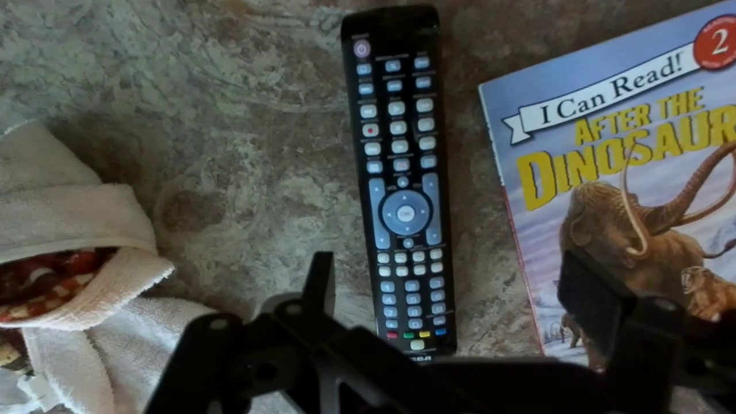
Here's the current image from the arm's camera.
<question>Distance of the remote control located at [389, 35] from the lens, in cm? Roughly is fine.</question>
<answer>Roughly 20 cm.</answer>
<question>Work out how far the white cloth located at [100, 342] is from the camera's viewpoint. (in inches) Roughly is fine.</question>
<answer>That's 10 in.</answer>
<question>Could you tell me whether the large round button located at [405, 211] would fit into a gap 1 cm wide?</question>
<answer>Nope.</answer>
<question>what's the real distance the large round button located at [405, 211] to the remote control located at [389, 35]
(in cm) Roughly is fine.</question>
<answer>Around 9 cm, point to point.</answer>
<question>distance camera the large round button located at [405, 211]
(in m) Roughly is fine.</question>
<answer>Around 0.22 m.</answer>
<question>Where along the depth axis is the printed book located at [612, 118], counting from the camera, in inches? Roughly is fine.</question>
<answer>Approximately 9 in.</answer>
